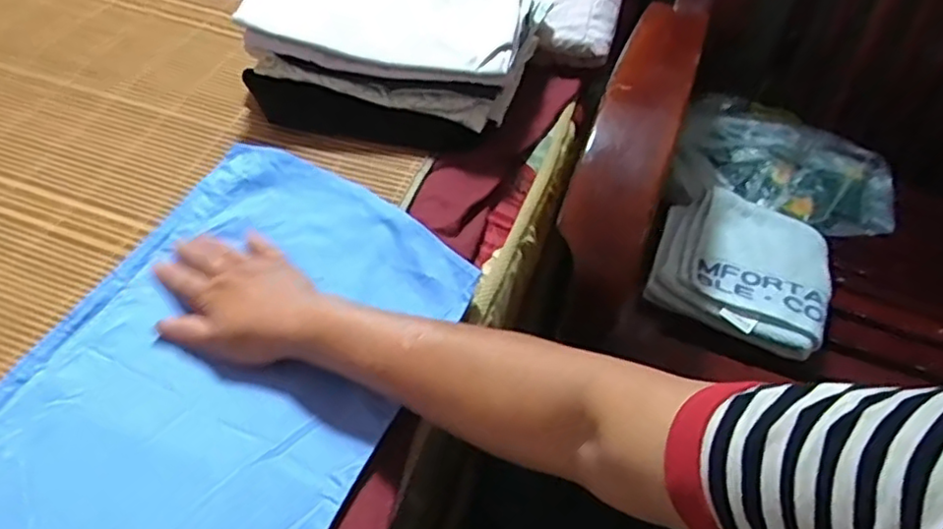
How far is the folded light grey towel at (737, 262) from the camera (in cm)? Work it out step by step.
Edge pixels: (662, 234), (829, 304)
Actual size ≈ 20.1 cm
Size in the image = √((829 − 662)² + (304 − 234)²) = 181 px
Focal length ≈ 670 px
Depth = focal length × actual size / size in the image = 670 × 20.1 / 181 = 74.4 cm
